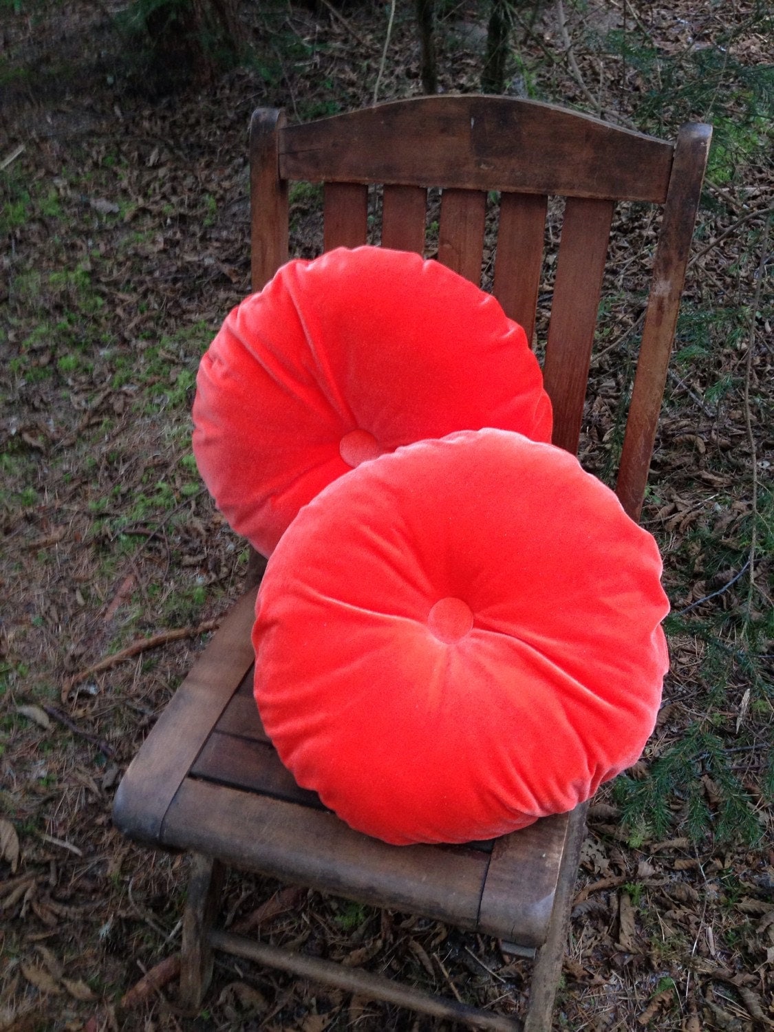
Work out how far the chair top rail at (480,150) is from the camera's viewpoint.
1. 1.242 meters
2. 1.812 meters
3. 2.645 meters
1
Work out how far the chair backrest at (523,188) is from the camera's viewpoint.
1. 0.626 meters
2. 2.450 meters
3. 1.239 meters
3
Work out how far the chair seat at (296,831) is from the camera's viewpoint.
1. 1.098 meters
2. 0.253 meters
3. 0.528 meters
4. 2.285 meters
1
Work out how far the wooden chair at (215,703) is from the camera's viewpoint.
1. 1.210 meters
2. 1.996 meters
1
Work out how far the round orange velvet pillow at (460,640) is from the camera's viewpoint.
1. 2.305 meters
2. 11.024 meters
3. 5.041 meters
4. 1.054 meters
4
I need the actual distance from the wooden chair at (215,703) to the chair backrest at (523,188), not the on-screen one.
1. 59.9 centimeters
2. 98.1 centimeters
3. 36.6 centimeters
1
